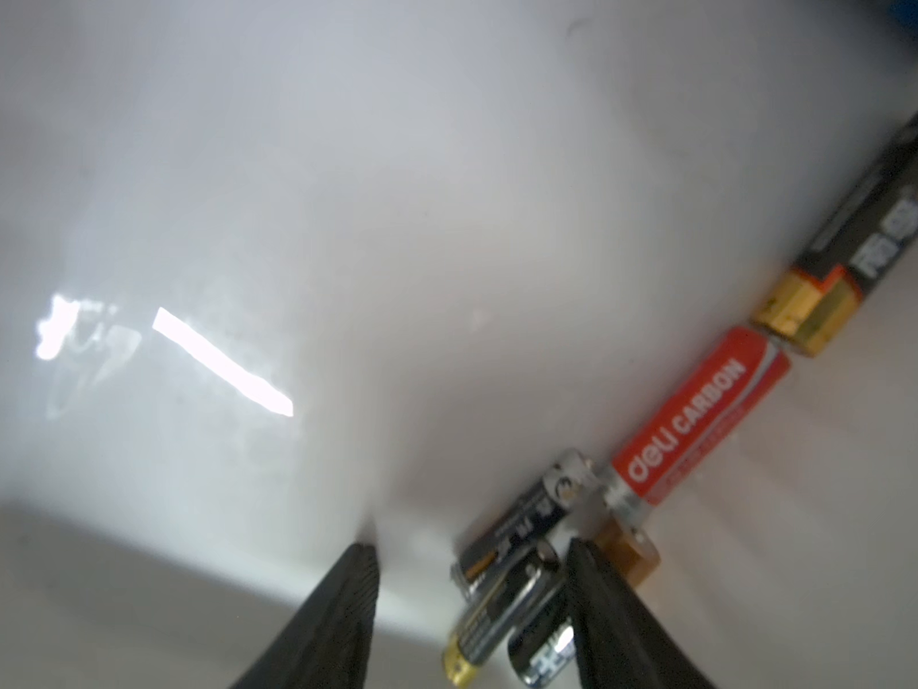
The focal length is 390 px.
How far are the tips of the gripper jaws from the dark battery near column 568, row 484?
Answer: 2.9 centimeters
